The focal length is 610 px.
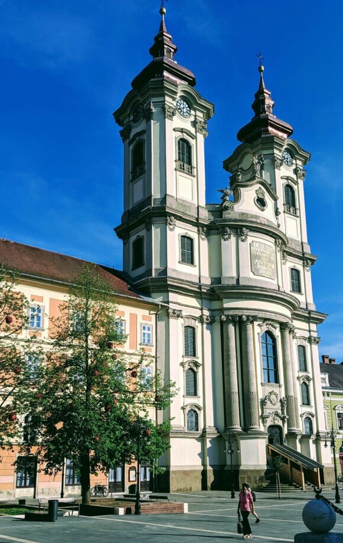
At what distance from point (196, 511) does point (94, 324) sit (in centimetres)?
980

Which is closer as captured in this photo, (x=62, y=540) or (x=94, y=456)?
(x=62, y=540)

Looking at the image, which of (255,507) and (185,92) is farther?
(185,92)

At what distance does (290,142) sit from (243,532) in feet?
152

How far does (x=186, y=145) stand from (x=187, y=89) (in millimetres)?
4578

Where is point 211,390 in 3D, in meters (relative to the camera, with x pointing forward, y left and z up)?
(44.49, -2.88, -8.64)

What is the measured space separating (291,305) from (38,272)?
22597 millimetres

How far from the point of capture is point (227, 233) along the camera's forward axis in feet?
157

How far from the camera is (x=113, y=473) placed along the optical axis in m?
37.5

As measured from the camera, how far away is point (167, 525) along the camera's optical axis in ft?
69.9

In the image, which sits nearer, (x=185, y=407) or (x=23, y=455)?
(x=23, y=455)

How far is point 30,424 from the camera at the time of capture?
26.8 meters

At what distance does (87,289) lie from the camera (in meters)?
30.3

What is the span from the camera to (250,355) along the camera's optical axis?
45413 mm

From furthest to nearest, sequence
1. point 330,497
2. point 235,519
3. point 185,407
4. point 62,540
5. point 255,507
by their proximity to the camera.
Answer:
point 185,407 → point 330,497 → point 255,507 → point 235,519 → point 62,540

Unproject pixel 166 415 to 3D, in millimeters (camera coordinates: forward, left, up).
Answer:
(41660, 323, -9783)

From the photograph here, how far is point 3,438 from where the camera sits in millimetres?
26118

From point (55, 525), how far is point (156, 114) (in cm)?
3503

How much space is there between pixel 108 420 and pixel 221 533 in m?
9.27

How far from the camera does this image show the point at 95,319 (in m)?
30.1

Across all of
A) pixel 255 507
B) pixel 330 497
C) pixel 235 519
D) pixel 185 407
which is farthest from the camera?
pixel 185 407

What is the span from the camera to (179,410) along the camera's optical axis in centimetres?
4229

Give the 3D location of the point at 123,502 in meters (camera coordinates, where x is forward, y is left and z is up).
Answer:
(27.54, 2.18, -10.41)
